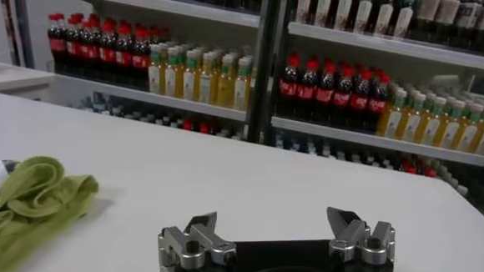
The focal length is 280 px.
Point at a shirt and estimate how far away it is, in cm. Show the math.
Location: (30, 200)
Opposite edges: (3, 183), (50, 238)
Size in the image = sqrt((50 - 3)^2 + (238 - 183)^2) = 72 px
Actual size: about 7.7 cm
Depth = focal length * actual size / size in the image = 280 * 7.7 / 72 = 29.9 cm
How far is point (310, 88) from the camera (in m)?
1.08
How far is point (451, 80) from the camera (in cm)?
129.9
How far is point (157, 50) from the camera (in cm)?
109.4
